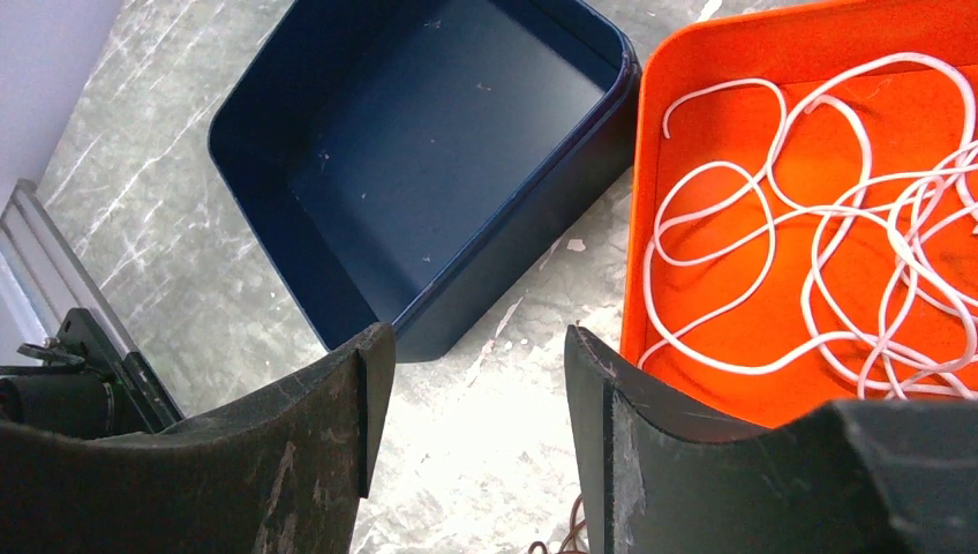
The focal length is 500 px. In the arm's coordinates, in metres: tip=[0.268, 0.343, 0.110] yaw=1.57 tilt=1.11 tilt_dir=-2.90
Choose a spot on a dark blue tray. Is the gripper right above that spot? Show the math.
Dark blue tray: pixel (422, 129)
Going straight down, the gripper lands at: (577, 347)
Offset right in the picture ≈ -0.088 m
Offset up in the picture ≈ 0.127 m
Picture right, in the arm's axes = (cos(yaw), sin(yaw)) = (cos(1.57), sin(1.57)) = (0.001, 1.000)
Picture up, in the arm's axes = (-sin(yaw), cos(yaw)) = (-1.000, 0.001)
Move = offset right × picture right + offset up × picture up = -0.088 × (0.001, 1.000) + 0.127 × (-1.000, 0.001) = (-0.127, -0.088) m
New position = tip + move = (0.268, 0.343) + (-0.127, -0.088) = (0.141, 0.255) m
Distance to move = √((-0.127)² + (-0.088)²) = 0.155 m
Lined up (within 0.02 m)? 0.155 ≥ 0.02, so no
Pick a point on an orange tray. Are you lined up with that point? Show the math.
Orange tray: pixel (796, 45)
Going straight down, the gripper lands at: (577, 347)
Offset right in the picture ≈ 0.097 m
Offset up in the picture ≈ 0.106 m
Picture right, in the arm's axes = (cos(yaw), sin(yaw)) = (cos(1.57), sin(1.57)) = (0.001, 1.000)
Picture up, in the arm's axes = (-sin(yaw), cos(yaw)) = (-1.000, 0.001)
Move = offset right × picture right + offset up × picture up = 0.097 × (0.001, 1.000) + 0.106 × (-1.000, 0.001) = (-0.106, 0.097) m
New position = tip + move = (0.268, 0.343) + (-0.106, 0.097) = (0.162, 0.440) m
Distance to move = √((-0.106)² + 0.097²) = 0.144 m
Lined up (within 0.02 m)? 0.144 ≥ 0.02, so no
